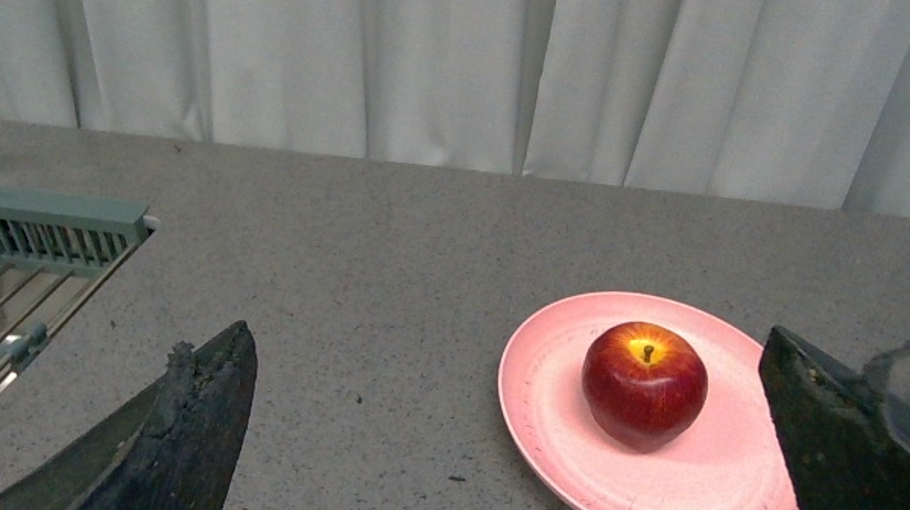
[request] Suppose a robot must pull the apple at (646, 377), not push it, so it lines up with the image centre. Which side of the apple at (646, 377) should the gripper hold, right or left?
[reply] left
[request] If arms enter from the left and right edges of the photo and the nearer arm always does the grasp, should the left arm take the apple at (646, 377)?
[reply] no
